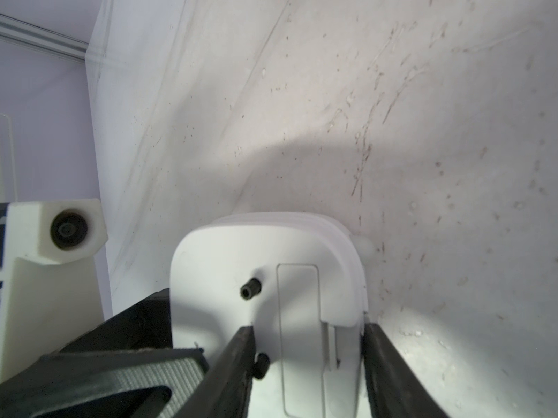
Query: Which way, and how far, should the hand shift sideways to be centered on the alarm seen at (221, 275)?
A: left by 4 cm
B: right by 4 cm
Result: A
Query: Is the closest approach of the TCP's axis to the battery cover seen at (298, 308) within 3.4 cm?
A: No
B: Yes
Result: B
